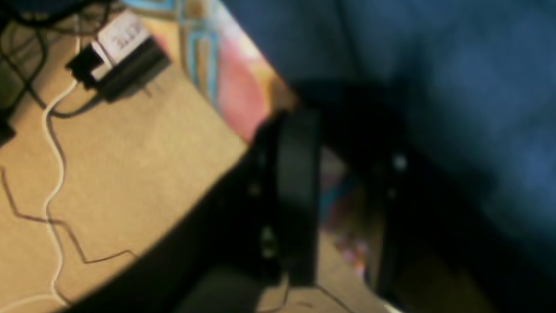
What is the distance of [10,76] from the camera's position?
3.067 ft

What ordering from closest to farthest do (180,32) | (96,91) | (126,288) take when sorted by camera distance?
1. (126,288)
2. (180,32)
3. (96,91)

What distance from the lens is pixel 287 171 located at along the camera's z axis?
92 mm

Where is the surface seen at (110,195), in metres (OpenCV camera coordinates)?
(-0.379, 0.091, 1.012)

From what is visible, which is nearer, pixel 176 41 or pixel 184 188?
pixel 176 41

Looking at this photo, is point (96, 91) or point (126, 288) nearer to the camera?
point (126, 288)

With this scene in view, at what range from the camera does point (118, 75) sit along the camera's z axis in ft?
2.818

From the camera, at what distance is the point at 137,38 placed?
2.704ft

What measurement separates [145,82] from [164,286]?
88.6 cm

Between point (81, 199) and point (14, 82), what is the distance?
0.284 meters

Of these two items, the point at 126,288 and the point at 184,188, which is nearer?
the point at 126,288

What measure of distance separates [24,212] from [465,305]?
117.9cm

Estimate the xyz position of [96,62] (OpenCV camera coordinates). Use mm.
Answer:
(-343, -180, 853)

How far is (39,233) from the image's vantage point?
1075mm

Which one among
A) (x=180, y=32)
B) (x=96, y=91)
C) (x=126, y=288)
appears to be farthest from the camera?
(x=96, y=91)

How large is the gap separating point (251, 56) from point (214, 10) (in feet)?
0.043

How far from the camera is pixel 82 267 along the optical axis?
1094 millimetres

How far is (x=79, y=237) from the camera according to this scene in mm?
1065

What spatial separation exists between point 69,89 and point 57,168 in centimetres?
19.3

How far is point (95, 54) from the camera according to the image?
2.786 ft

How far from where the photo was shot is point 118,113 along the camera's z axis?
0.935 meters

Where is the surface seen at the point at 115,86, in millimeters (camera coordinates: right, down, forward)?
(-316, -137, 871)

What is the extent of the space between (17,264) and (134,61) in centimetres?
64.5
